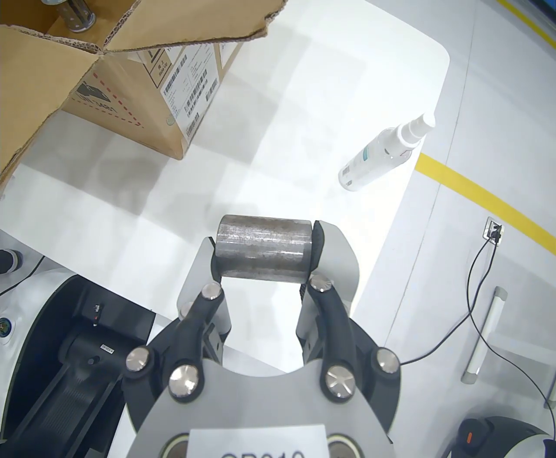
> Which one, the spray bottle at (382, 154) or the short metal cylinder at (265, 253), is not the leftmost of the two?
The spray bottle.
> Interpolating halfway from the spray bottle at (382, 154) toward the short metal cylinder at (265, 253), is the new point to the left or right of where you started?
Left.
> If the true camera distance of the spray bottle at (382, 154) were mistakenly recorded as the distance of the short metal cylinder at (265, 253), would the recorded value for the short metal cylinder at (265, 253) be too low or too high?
Too high.
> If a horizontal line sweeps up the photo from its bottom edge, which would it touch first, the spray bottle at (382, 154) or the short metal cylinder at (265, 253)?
The short metal cylinder.
